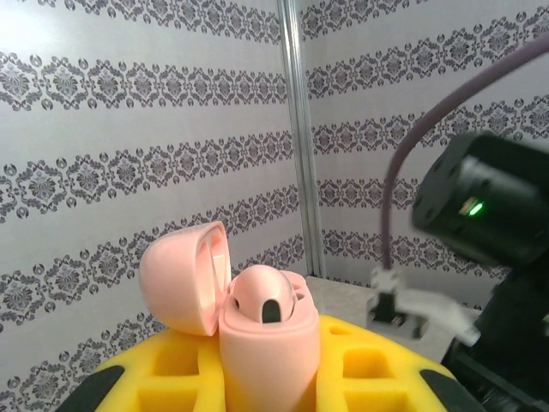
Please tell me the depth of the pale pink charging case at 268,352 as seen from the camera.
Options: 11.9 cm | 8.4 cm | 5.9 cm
5.9 cm
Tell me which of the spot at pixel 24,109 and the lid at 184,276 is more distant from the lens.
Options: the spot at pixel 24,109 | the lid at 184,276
the spot at pixel 24,109
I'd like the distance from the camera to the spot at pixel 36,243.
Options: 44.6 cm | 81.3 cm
44.6 cm
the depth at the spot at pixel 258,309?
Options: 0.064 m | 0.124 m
0.064 m
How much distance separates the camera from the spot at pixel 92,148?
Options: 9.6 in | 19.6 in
19.6 in
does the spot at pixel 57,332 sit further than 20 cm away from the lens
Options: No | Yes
Yes
